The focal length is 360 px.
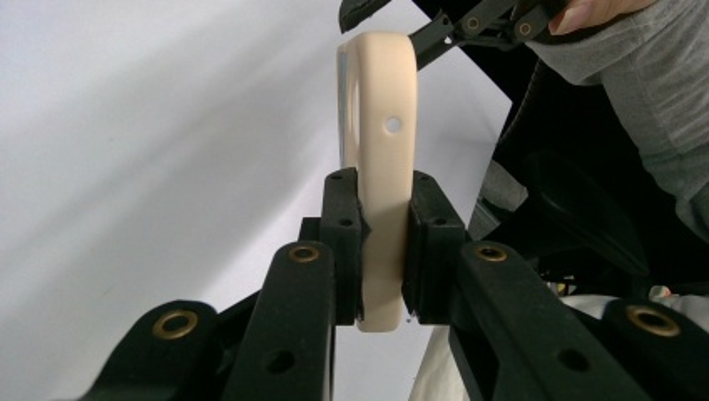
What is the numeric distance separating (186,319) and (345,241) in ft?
0.117

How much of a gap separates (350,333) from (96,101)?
0.713 ft

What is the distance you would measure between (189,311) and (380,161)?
5.2 cm

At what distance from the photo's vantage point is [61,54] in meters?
0.215

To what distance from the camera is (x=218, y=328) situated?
0.061 m

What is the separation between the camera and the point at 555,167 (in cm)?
37.7

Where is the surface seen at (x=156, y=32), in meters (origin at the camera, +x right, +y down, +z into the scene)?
(-0.139, -0.119, 0.255)

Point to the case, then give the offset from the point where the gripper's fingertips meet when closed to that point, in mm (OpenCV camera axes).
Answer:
[378, 167], offset (-4, -14, -25)

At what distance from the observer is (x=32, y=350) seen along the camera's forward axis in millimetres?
163

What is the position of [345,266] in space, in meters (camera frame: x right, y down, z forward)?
(-0.002, 0.015, 0.084)

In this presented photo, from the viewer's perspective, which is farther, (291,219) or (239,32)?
(239,32)

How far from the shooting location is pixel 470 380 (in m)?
0.071

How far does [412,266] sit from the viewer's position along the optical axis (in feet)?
0.296

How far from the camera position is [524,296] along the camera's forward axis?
0.205 ft

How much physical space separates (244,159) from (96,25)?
0.126m

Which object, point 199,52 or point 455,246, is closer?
point 455,246

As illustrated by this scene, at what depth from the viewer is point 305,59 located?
1.057ft

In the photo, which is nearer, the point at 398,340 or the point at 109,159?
the point at 109,159
